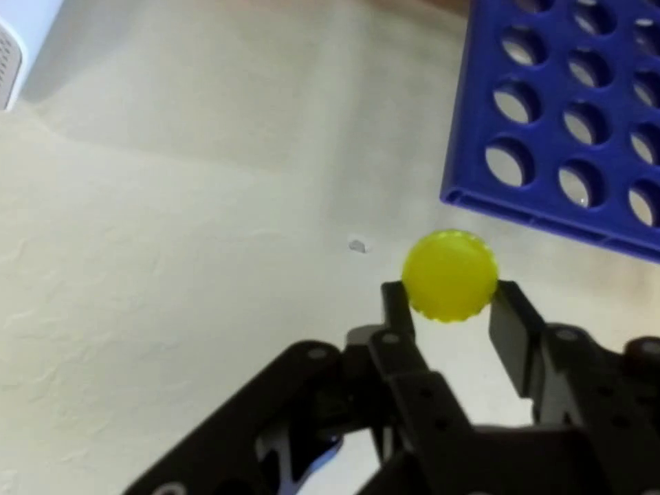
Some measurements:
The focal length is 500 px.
[request] So how far is the gameboard located at (616, 165) from the yellow chip located at (449, 264)? Tell me briefly.
[reply] The gameboard located at (616, 165) and the yellow chip located at (449, 264) are 0.118 m apart.
[request] So how far is pixel (527, 161) from pixel (529, 463)? Tell me briefly.
[reply] Pixel (527, 161) and pixel (529, 463) are 0.159 m apart.
[request] So how far is pixel (637, 417) from pixel (324, 395)? Tell me briefly.
[reply] Pixel (637, 417) and pixel (324, 395) are 0.062 m apart.
[request] So how far is pixel (478, 225) from pixel (324, 419)? Tell me briefly.
[reply] Pixel (478, 225) and pixel (324, 419) are 0.299 m apart.
[request] How far away does pixel (529, 463) sit from the point where this was shot? Tell me briefly.
[reply] Pixel (529, 463) lies at roughly 0.085 m from the camera.
